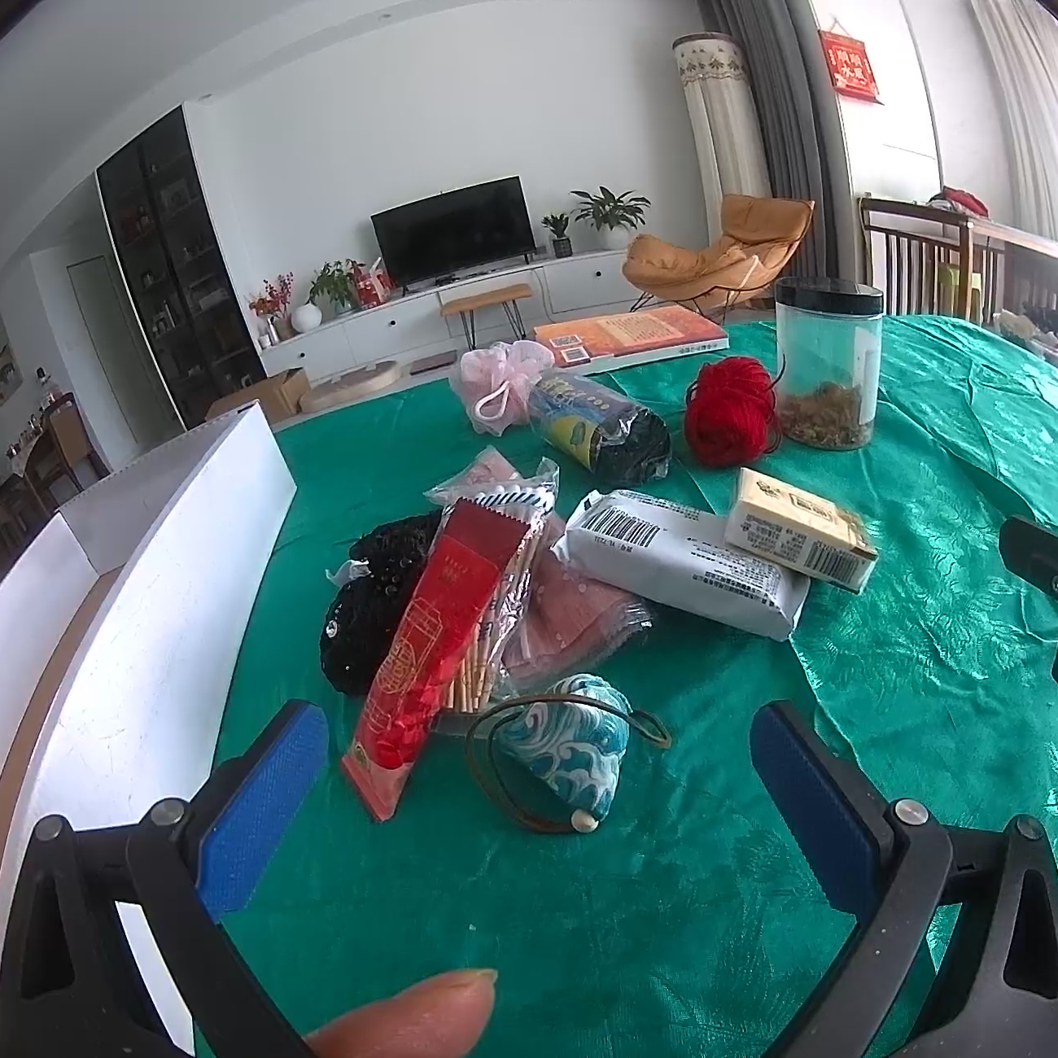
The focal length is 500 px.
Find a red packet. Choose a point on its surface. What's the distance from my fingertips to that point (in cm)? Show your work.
Where the fingertips would meet: at (536, 690), depth ~ 13.1 cm
Red packet: at (477, 541), depth ~ 19.4 cm
Ahead = object depth - fingertip depth = 19.4 - 13.1 = 6.3 cm
Right of the fingertips ~ -2.3 cm
Down from the fingertips ~ -4.2 cm
Straight-line distance = sqrt(ahead**2 + right**2 + down**2) = sqrt(6.3**2 + (-2.3)**2 + (-4.2)**2) = 7.9 cm
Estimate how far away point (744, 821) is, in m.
0.155
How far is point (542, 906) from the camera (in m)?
0.147
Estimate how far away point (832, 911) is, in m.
0.117
